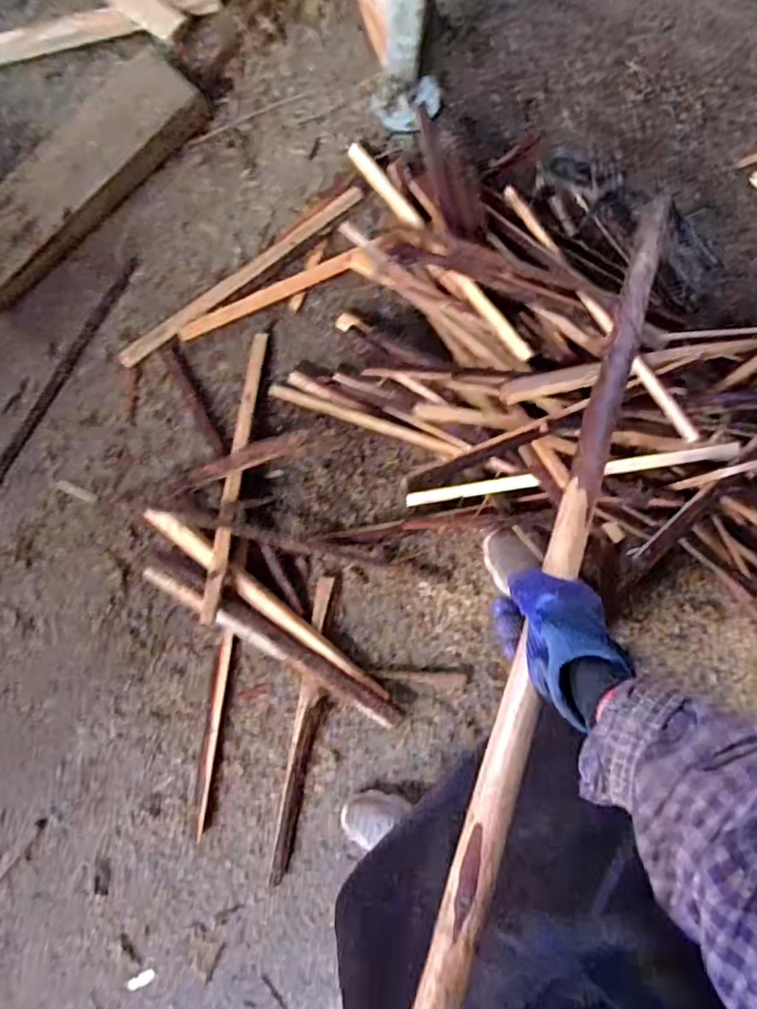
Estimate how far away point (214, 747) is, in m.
0.925
